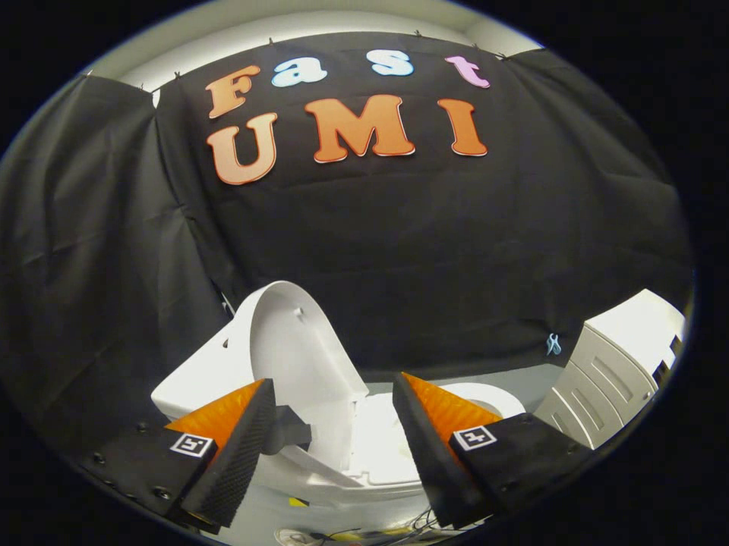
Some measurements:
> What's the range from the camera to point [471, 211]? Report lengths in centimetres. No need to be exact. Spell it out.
Ninety-three centimetres
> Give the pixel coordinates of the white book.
No white book in view
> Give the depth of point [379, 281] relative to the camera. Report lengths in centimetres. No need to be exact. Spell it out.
One hundred seven centimetres
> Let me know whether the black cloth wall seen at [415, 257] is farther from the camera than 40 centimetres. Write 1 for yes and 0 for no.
1
